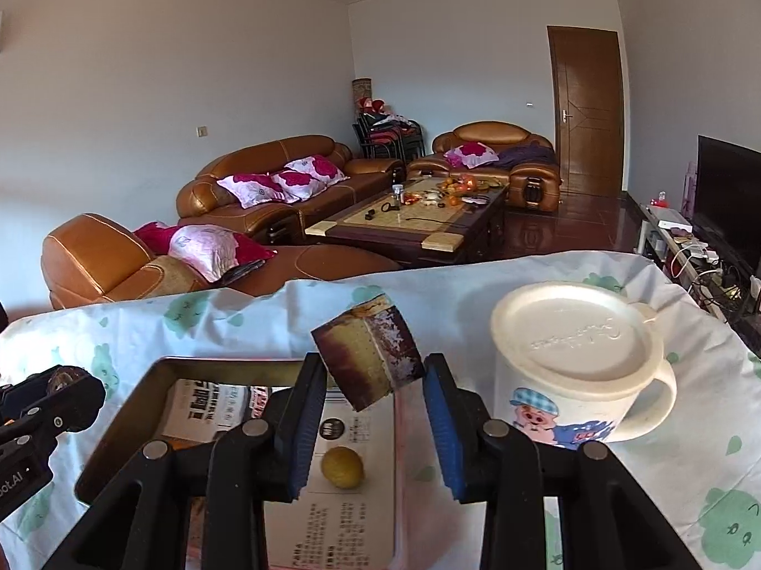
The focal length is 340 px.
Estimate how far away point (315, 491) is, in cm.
18.0
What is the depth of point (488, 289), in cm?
27.3
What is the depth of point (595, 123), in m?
3.150
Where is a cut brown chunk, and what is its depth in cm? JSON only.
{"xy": [368, 359], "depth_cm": 11.5}
